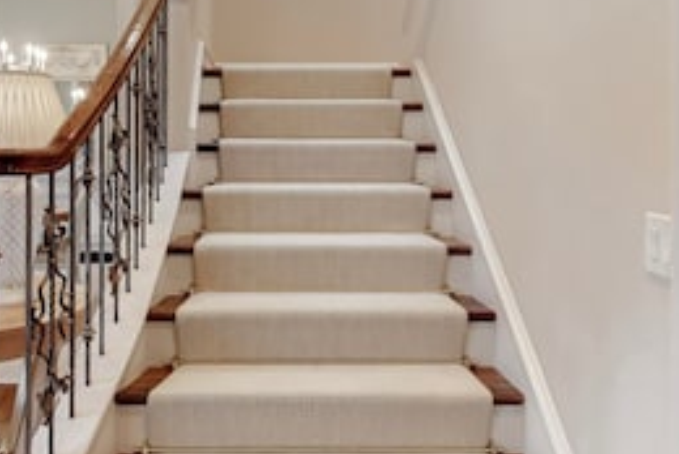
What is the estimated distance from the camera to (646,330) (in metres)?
1.72

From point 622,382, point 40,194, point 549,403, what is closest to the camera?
point 622,382

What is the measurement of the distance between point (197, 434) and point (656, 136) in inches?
55.7

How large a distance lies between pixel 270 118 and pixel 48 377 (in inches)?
70.5

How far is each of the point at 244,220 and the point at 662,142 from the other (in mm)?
1730

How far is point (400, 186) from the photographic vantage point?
3.20 m

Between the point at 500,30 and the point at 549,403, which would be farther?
the point at 500,30

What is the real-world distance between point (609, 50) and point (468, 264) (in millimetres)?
1163

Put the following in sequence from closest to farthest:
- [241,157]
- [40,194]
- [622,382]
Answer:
1. [622,382]
2. [241,157]
3. [40,194]

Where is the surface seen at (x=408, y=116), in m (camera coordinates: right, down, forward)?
(0.30, -0.50, 3.63)

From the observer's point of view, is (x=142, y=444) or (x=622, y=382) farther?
(x=142, y=444)

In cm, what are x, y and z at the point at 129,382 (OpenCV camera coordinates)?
(-61, 44, 232)

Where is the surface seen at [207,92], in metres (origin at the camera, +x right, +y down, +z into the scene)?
(-0.61, -0.62, 3.61)

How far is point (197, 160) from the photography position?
3.18 metres

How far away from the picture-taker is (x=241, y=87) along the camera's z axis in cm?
380

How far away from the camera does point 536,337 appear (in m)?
2.37

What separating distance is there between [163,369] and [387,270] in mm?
844

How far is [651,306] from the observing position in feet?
5.56

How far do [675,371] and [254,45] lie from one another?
143 inches

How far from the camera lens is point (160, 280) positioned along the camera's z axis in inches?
105

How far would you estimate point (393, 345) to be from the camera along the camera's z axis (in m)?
2.61

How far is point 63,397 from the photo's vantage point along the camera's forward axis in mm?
2229
